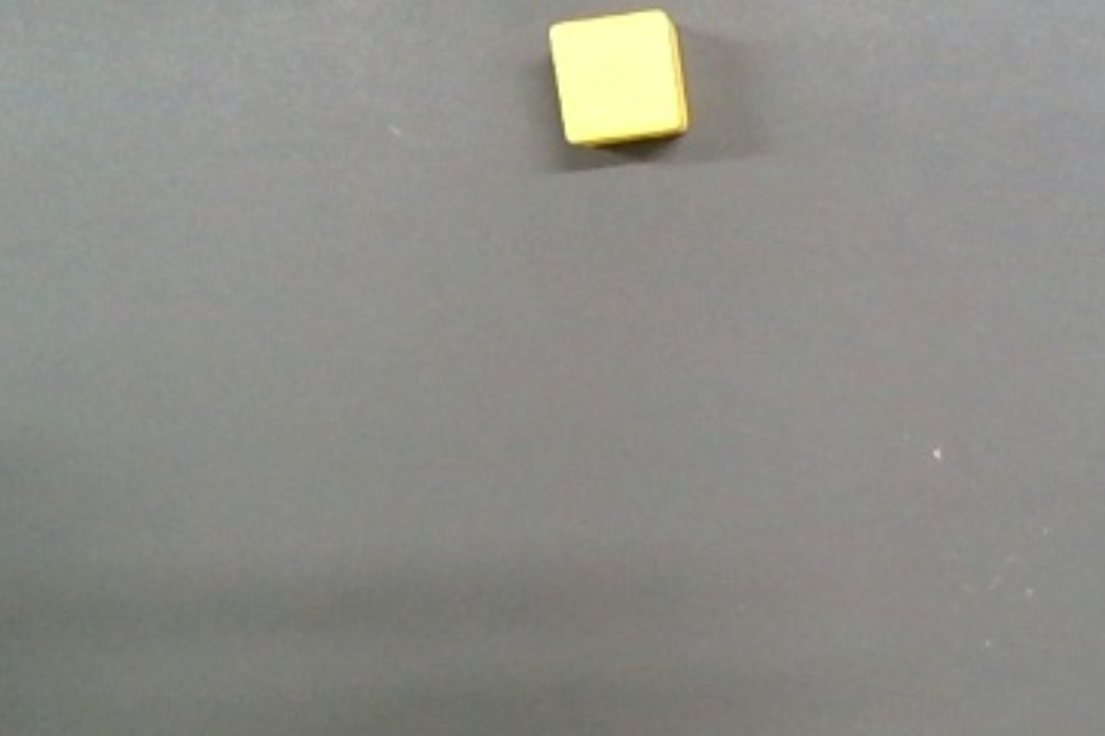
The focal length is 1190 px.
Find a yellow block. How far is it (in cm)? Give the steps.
Position in the image: (621, 83)
Endpoints: (611, 18), (628, 139)
Apparent span = √((628 − 611)² + (139 − 18)²) = 122 px
True span ≈ 5.0 cm
Depth = focal length × true span / apparent span = 1190 × 5.0 / 122 = 48.8 cm
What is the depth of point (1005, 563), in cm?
58.8
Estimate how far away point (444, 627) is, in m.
0.61
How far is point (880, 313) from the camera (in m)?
0.57
